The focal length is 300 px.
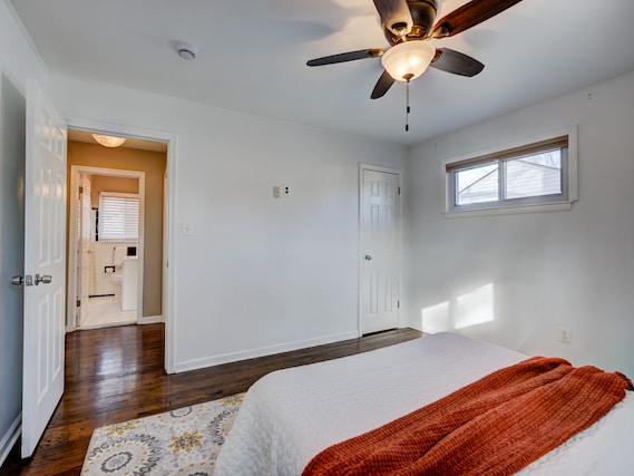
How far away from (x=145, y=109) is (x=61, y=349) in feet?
6.39

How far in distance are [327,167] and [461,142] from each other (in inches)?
58.8

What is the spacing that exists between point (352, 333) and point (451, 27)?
2961 millimetres

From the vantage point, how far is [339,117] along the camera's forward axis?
2999 millimetres

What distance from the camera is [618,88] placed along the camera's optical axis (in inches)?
87.9

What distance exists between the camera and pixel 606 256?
2298mm

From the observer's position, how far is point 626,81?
7.21ft

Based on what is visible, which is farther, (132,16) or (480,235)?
(480,235)

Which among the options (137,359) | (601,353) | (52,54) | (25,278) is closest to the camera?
(25,278)

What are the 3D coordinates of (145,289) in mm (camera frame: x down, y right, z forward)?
(704, -2357, 4085)

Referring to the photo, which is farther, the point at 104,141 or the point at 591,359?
the point at 104,141

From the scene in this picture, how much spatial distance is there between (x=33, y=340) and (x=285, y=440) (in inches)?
58.9

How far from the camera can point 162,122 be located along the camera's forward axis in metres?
2.53

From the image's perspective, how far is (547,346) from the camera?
102 inches

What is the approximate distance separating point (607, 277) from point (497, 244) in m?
0.82

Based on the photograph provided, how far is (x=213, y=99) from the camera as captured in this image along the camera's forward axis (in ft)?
8.52

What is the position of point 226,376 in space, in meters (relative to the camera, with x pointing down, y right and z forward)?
(1.16, -0.76, 2.51)

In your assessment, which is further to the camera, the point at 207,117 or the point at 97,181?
the point at 97,181

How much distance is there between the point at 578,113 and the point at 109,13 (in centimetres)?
332

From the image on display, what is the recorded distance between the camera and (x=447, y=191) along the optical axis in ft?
11.4

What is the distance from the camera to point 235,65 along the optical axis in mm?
2084

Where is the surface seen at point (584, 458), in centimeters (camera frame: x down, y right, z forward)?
(62, 75, 86)

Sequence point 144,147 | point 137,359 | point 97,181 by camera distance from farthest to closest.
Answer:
1. point 97,181
2. point 144,147
3. point 137,359
